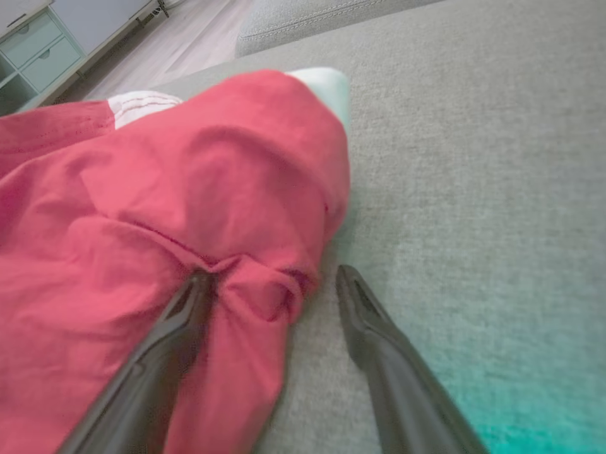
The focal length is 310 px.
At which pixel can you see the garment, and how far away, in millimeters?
[86, 221], 100 millimeters

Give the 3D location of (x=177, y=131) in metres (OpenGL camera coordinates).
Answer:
(-0.040, 0.030, -0.097)

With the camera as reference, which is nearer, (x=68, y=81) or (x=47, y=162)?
(x=47, y=162)

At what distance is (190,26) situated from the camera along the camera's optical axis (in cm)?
208.1

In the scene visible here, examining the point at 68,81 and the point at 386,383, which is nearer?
the point at 386,383

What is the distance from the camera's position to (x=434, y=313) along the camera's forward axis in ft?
0.275

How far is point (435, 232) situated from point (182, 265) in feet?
0.257

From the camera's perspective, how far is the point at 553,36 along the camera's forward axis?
143mm

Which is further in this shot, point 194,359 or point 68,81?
point 68,81

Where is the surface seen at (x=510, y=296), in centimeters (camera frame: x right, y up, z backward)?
(5.1, -1.7, -8.1)

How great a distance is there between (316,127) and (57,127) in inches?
4.95

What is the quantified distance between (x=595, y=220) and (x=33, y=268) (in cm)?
16.7

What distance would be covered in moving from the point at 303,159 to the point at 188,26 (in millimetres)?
2537

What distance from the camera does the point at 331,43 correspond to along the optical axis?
0.224 m

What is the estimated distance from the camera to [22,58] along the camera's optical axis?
1604mm

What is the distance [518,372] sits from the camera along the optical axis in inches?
2.78

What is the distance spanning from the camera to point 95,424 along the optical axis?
5.3 cm

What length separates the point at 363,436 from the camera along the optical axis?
72mm
